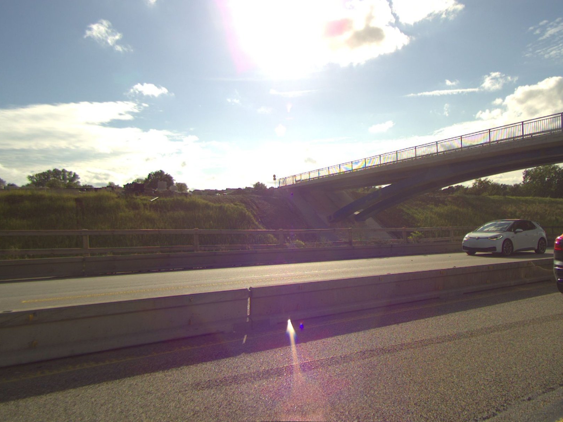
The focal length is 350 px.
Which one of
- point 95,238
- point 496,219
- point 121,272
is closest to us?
point 121,272

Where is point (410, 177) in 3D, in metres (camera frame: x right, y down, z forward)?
(14.14, -3.56, 37.58)

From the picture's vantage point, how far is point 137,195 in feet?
150

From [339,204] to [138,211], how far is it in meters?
31.3

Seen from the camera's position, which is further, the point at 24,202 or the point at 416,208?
the point at 416,208

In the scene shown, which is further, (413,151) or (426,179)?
(426,179)

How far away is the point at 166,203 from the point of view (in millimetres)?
45738

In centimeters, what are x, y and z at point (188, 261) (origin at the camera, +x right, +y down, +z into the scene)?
(-298, 156, 1121)

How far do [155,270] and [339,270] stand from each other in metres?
5.26

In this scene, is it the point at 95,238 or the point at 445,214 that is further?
the point at 445,214

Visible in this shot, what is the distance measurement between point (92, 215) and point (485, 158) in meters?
40.9

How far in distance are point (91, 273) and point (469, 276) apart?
943cm

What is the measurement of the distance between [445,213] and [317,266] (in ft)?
211

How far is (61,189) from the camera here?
44743 mm

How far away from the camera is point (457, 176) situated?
38.1 metres

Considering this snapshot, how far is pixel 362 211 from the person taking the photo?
52313 mm

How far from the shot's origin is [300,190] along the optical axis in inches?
2328

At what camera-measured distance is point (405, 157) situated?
114ft

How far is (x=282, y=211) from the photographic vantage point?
5171cm

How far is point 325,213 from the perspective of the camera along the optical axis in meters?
52.2

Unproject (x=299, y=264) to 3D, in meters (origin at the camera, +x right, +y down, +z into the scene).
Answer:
(0.58, 1.62, 10.74)

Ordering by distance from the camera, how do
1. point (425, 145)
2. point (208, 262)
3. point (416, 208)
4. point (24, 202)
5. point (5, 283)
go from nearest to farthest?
point (5, 283), point (208, 262), point (425, 145), point (24, 202), point (416, 208)

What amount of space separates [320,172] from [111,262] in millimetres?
40504
